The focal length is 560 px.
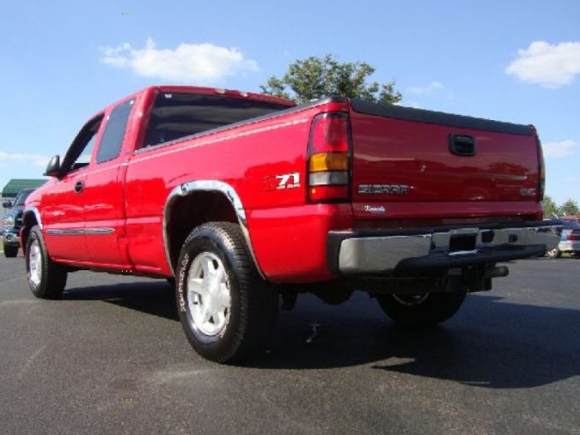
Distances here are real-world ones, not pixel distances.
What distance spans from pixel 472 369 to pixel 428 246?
0.97 m

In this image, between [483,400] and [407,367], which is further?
[407,367]

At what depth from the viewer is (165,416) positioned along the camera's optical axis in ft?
8.85

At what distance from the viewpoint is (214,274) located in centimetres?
369

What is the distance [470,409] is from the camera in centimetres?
275

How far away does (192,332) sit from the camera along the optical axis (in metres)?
3.78

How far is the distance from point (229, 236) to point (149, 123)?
1.80 meters

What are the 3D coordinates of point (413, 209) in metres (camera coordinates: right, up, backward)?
(0.70, 0.04, -3.15)

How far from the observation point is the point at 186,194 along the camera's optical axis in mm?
3797

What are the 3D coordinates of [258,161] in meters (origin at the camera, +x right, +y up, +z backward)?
(-0.18, 0.32, -3.22)

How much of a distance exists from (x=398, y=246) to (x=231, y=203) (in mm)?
1209

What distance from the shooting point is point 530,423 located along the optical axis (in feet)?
8.44

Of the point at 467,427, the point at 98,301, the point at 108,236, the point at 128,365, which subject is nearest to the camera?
the point at 467,427

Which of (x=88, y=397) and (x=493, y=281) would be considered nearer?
(x=88, y=397)

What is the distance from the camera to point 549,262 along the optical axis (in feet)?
45.9

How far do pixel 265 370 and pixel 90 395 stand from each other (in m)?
1.02

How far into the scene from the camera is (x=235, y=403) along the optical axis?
2.85m

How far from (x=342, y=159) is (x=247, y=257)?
0.91 meters

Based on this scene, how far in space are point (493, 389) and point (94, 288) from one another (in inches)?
232

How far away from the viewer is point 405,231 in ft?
9.69

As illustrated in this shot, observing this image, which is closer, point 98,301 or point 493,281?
point 98,301

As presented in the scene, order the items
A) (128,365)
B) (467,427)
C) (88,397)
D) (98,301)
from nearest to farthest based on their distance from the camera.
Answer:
(467,427)
(88,397)
(128,365)
(98,301)

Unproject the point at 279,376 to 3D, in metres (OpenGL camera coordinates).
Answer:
(-0.06, -0.95, -3.31)
